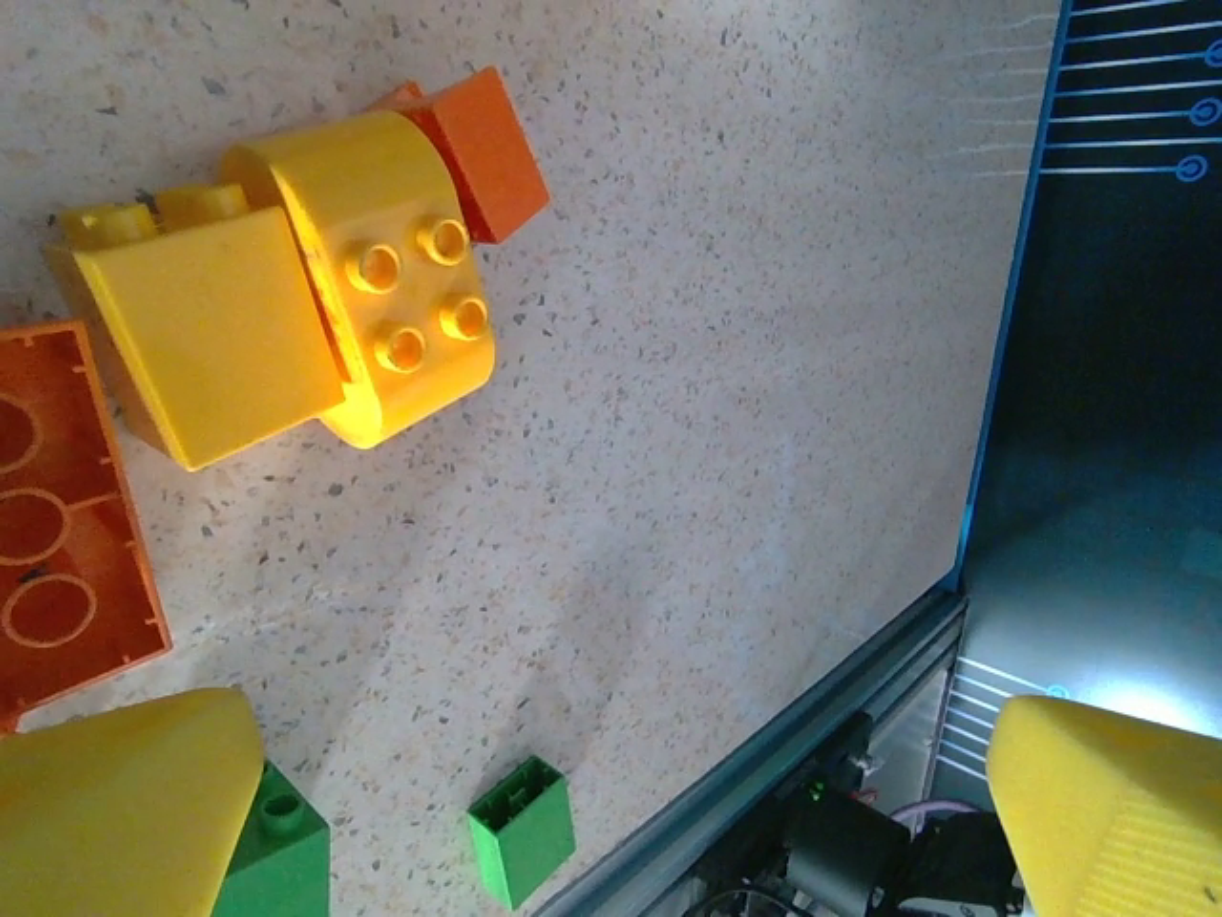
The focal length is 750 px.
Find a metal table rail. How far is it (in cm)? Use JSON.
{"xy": [804, 726], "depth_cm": 44.8}
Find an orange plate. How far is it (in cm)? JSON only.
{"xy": [58, 516], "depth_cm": 12.3}
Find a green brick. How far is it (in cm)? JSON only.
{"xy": [520, 828], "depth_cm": 24.4}
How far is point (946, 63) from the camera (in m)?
0.390
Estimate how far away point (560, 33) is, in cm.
20.3
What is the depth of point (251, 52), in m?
0.148
